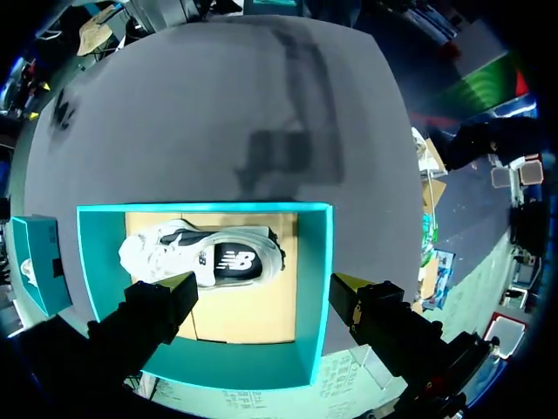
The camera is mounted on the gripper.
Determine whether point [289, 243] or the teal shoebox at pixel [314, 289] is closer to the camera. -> teal shoebox at pixel [314, 289]
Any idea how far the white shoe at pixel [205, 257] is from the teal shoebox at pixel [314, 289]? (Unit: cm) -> 15.2
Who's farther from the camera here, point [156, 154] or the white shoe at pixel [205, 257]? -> point [156, 154]
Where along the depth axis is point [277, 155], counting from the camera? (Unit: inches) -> 13.0
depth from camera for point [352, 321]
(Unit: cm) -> 7.6
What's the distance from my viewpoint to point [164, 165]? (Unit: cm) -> 31.2
